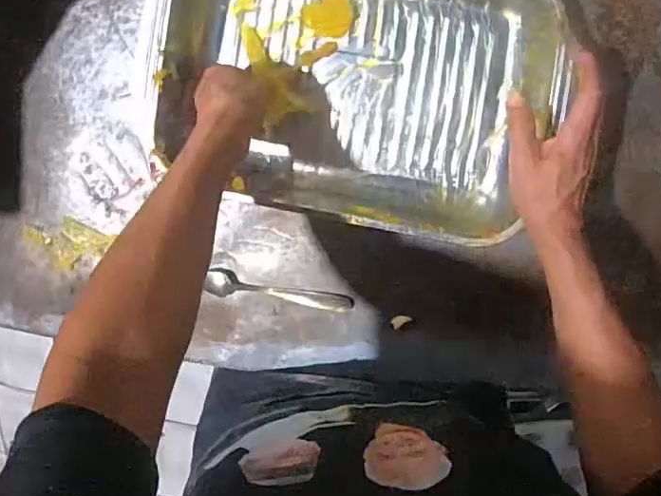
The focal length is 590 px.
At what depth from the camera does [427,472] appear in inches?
13.73

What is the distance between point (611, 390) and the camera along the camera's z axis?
1.376 feet

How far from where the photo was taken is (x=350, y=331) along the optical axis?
0.670m

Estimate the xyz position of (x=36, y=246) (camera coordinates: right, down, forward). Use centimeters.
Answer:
(-37.9, 0.4, 69.0)

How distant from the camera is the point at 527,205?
480 mm

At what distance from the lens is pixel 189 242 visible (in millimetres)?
408

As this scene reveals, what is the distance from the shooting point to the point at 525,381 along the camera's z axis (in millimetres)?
654

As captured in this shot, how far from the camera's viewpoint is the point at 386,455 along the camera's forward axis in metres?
0.374

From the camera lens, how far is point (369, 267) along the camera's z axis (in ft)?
2.131

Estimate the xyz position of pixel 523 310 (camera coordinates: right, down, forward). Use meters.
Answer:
(0.221, 0.074, 0.641)

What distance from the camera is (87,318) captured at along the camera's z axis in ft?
1.108
